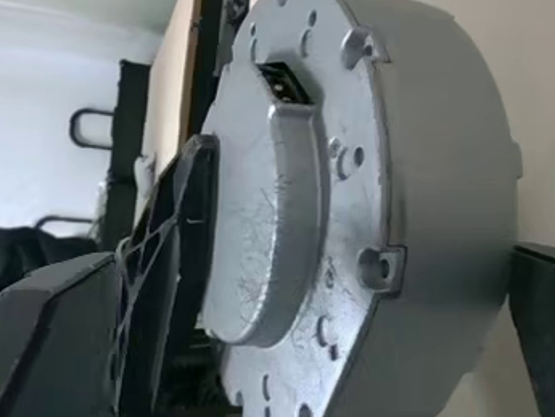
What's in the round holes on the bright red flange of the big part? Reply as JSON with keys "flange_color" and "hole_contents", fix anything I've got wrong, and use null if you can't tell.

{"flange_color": "silver-grey, not red", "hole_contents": null}

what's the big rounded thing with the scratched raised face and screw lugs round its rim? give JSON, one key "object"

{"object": "a metal housing, looks like a motor or similar machine casing"}

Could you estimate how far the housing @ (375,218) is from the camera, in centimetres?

8.6 cm.

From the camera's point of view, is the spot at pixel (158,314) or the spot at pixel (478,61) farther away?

The spot at pixel (158,314).

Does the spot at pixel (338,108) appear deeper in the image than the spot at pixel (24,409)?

Yes.

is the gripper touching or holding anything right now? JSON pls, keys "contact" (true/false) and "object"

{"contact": true, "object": "large silver-grey metal housing"}

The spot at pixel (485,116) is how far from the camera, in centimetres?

9.6 cm.

